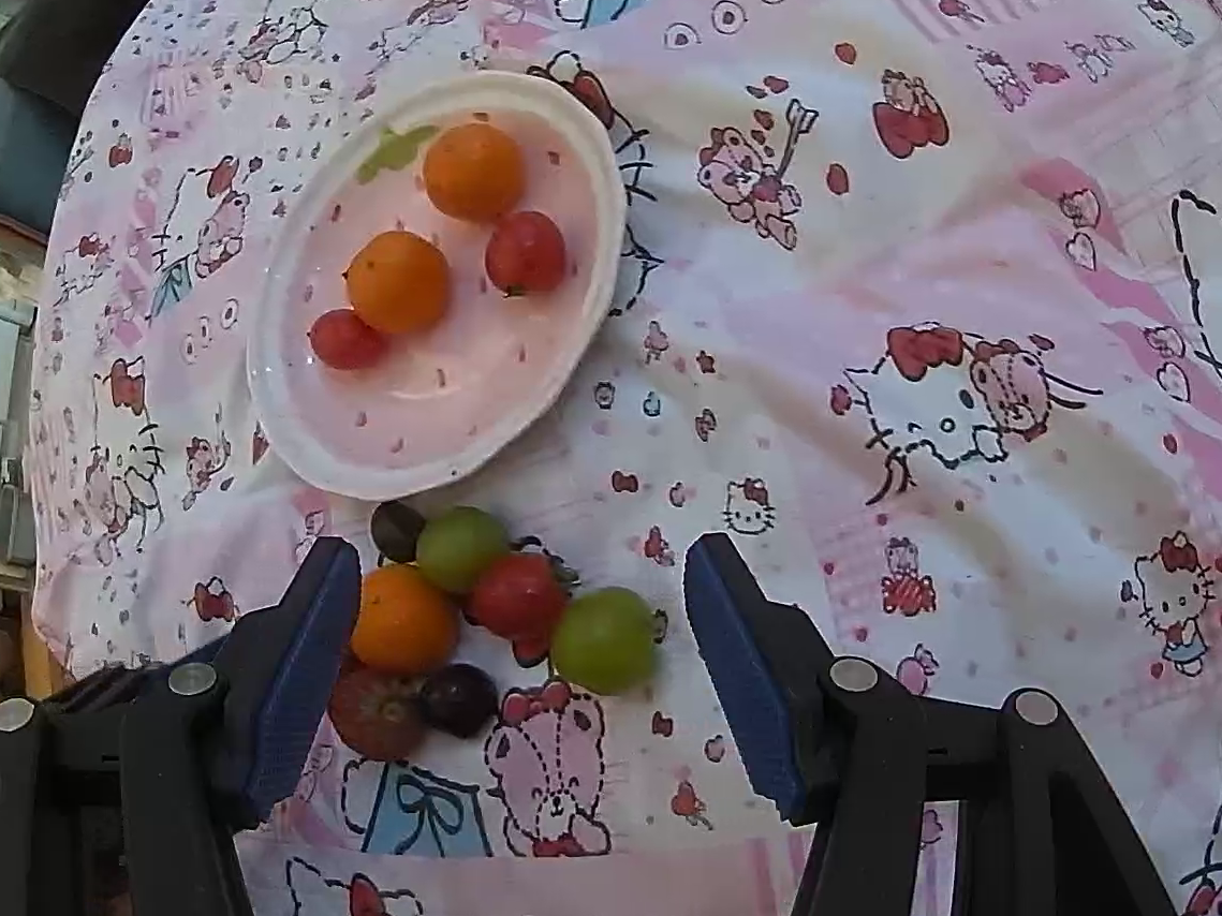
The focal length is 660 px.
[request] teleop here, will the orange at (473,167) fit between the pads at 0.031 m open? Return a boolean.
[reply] false
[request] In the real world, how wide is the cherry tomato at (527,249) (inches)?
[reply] 1.2 in
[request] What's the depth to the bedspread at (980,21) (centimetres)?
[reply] 16.2 cm
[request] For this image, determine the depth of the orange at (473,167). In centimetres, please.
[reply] 26.6 cm
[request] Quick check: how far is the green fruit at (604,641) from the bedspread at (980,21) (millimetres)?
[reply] 240 mm
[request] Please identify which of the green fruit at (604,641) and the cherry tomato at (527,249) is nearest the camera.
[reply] the green fruit
